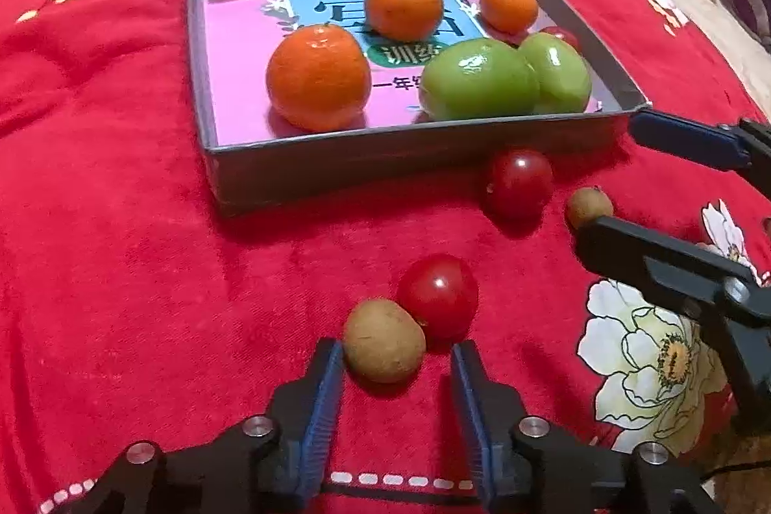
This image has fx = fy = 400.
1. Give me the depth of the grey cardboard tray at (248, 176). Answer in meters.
0.123 meters.
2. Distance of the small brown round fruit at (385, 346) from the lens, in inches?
4.7 inches.
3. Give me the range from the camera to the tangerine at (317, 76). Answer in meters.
0.129 meters.
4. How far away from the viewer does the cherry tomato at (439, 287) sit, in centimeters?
13.2 centimeters.
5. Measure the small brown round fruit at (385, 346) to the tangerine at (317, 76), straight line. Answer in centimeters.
9.3 centimeters.
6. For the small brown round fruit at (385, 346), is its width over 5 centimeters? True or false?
False.
